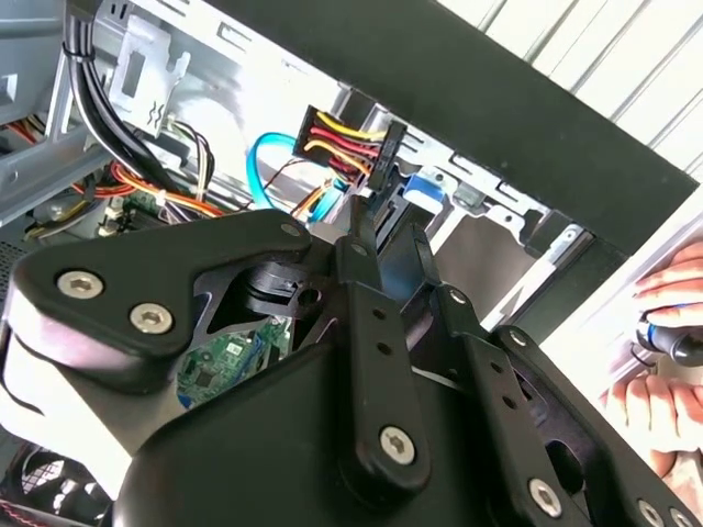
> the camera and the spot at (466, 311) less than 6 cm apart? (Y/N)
N
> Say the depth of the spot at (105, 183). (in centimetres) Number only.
31.2
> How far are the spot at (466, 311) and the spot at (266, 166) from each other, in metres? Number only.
0.256
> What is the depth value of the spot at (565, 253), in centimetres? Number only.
18.1
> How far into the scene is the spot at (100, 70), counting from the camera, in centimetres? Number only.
29.8
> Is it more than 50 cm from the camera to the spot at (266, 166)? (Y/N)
N
